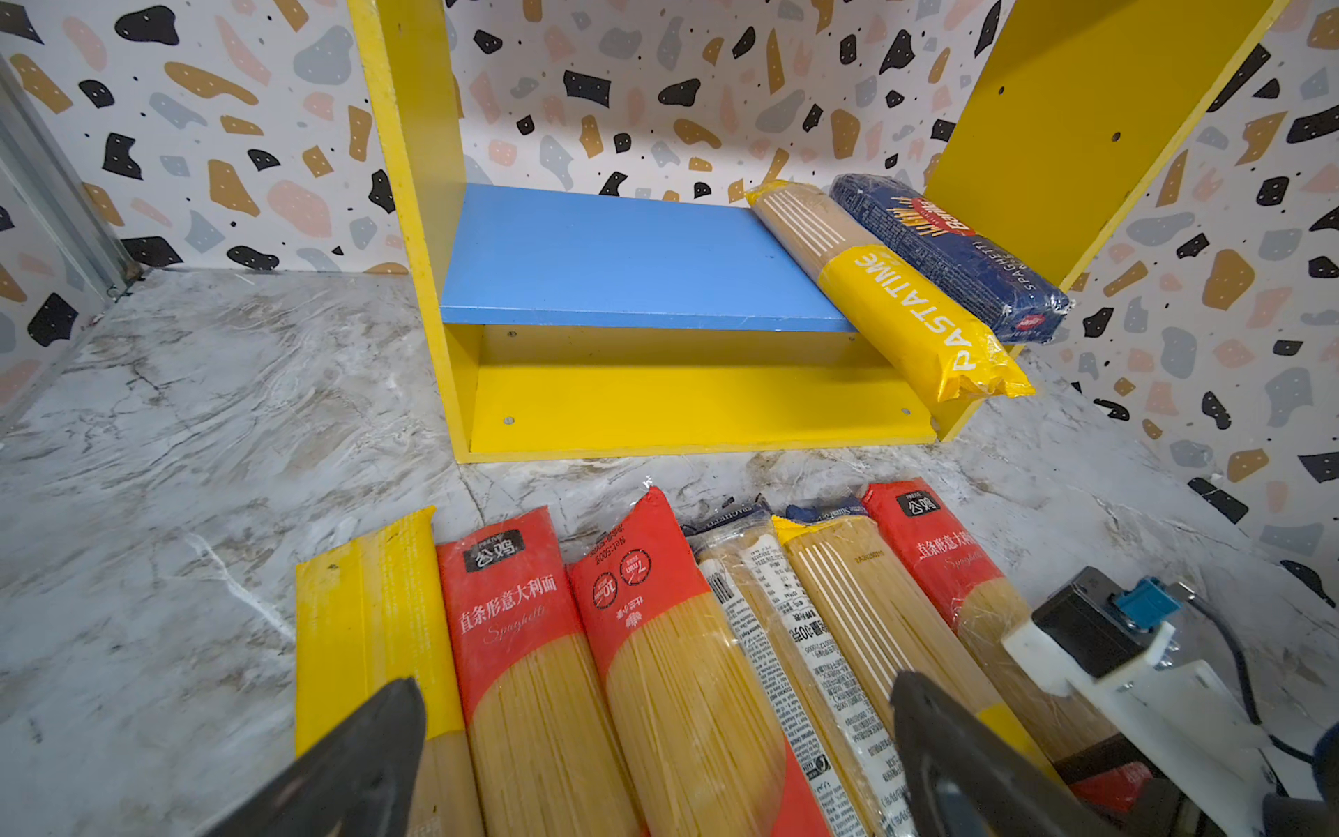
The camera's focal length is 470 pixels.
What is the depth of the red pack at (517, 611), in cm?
28.5
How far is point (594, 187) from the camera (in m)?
0.603
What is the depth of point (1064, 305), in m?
0.355
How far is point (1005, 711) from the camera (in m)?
0.272
